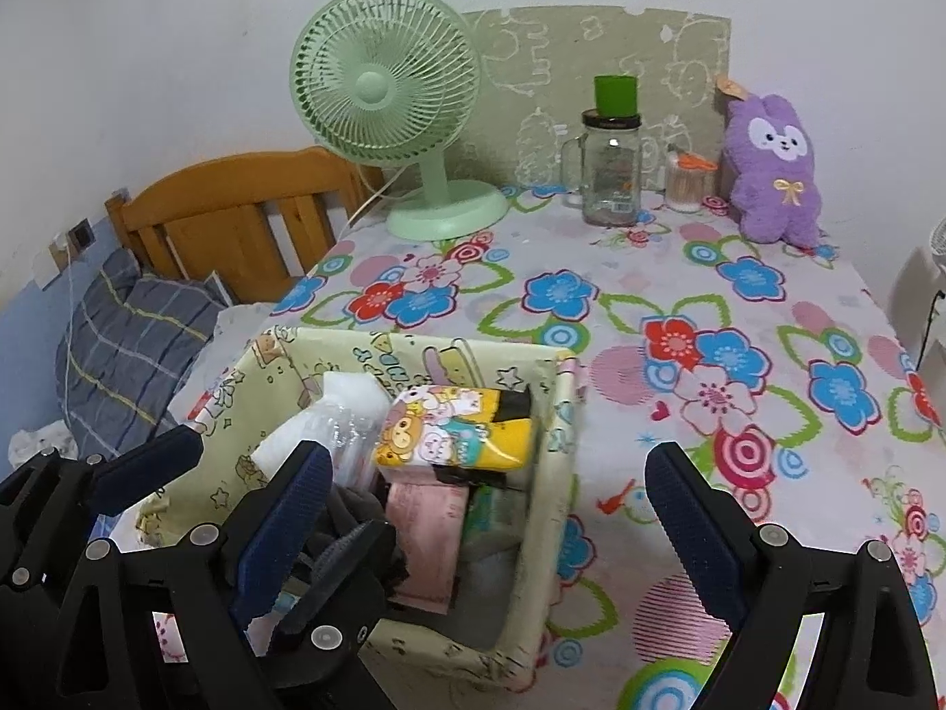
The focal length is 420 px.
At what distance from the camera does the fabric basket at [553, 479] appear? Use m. 0.155 m
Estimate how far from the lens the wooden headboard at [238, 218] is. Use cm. 77.8 cm
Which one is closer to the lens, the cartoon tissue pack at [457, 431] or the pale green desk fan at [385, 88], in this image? the cartoon tissue pack
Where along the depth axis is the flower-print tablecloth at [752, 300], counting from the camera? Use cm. 36.6 cm
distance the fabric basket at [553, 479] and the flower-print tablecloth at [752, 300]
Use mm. 332 mm
